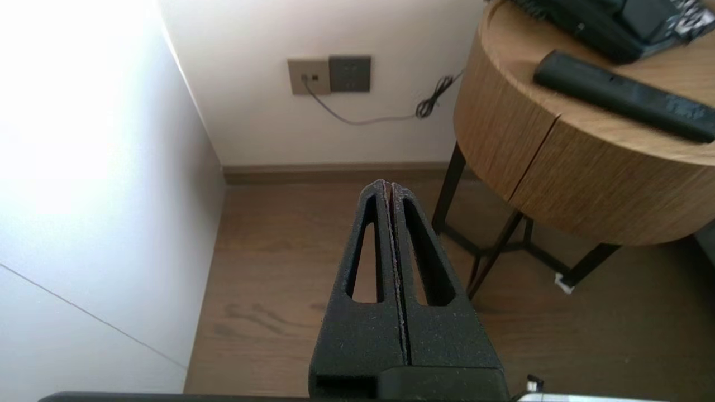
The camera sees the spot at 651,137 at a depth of thirty-seven centimetres.
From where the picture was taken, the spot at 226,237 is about ninety-five centimetres away.
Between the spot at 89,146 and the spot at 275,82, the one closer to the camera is the spot at 89,146.
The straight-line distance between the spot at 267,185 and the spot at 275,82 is thirty-four centimetres.
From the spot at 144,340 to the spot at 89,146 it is thirty-three centimetres.
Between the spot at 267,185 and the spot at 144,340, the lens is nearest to the spot at 144,340.
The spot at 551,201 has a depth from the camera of forty-five centimetres.
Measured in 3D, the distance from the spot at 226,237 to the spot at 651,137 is eighty-eight centimetres.
